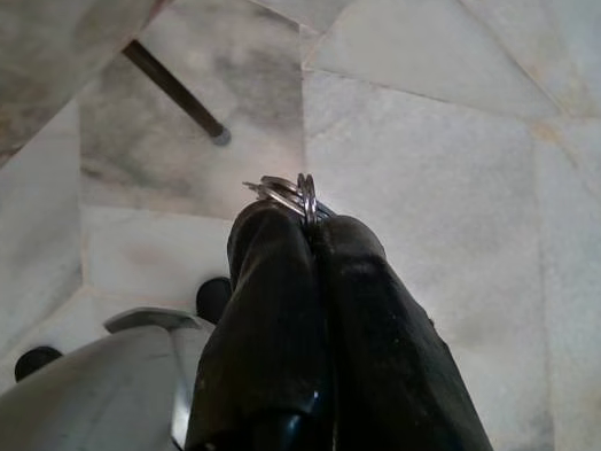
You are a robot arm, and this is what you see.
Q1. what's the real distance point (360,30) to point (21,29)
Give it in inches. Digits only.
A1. 18.9

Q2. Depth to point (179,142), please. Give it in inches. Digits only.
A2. 25.4

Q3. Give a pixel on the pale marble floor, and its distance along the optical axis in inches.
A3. (468,163), 26.3 in

